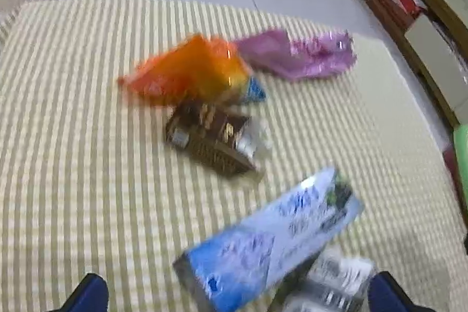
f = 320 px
> How wide is the blue carton seen at column 268, row 241 where the fingers would close on it (centimeters)? Roughly is fine. Say it as you would aloud.
Five centimetres.
> Which is farther from the spot the photo was taken from, the yellow checked cloth seen at column 75, row 181 or the low TV cabinet seen at column 445, row 19?
The low TV cabinet.
> hey which is further back, the purple wrapper seen at column 297, row 53 or the orange snack bag seen at column 190, row 71
The purple wrapper.
> How far does the camera sit from the crumpled white pack seen at column 320, row 307 (centimeters)? Roughly is fine. Say it as you would aloud.
Twenty centimetres.
> which of the brown wrapper seen at column 213, row 139 and the blue carton seen at column 268, row 241 does the camera see from farther away
The brown wrapper.
